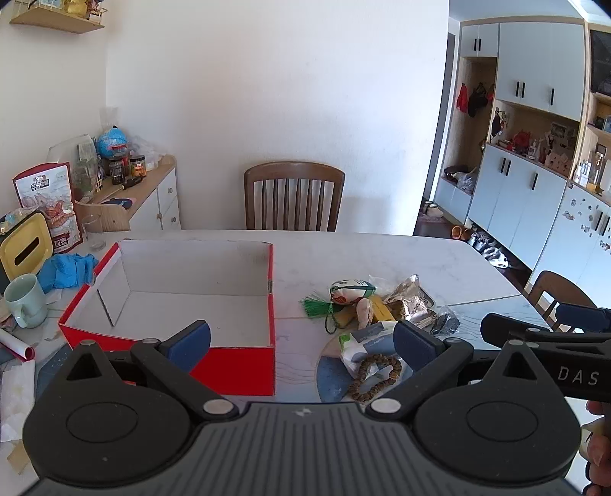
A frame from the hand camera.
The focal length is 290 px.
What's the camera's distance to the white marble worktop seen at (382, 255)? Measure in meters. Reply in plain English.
About 0.664 m from the camera.
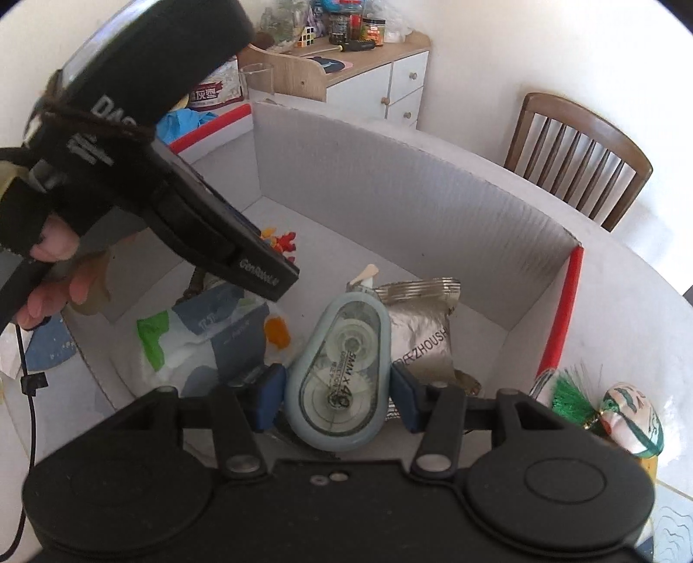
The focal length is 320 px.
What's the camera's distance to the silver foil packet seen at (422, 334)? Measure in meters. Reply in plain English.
About 0.186 m from the camera.
